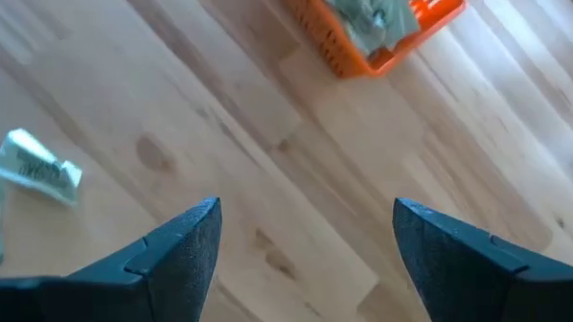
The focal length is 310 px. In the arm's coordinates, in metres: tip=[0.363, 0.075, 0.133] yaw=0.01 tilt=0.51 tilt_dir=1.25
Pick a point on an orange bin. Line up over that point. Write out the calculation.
Orange bin: pixel (437, 10)
Where the gripper would land: (263, 200)
Error right in the image ~ 0.133 m
Error up in the image ~ 0.153 m
Image right, in the arm's axes = (cos(yaw), sin(yaw)) = (cos(0.01), sin(0.01)) = (1.000, 0.010)
Image up, in the arm's axes = (-sin(yaw), cos(yaw)) = (-0.010, 1.000)
Move = error right * image right + error up * image up = 0.133 * (1.000, 0.010) + 0.153 * (-0.010, 1.000) = (0.131, 0.154) m
Goal = tip + move = (0.363, 0.075) + (0.131, 0.154) = (0.494, 0.229) m
Distance to move = sqrt(0.131**2 + 0.154**2) = 0.202 m
Lined up before moving (within 0.02 m)? 0.202 >= 0.02, so no
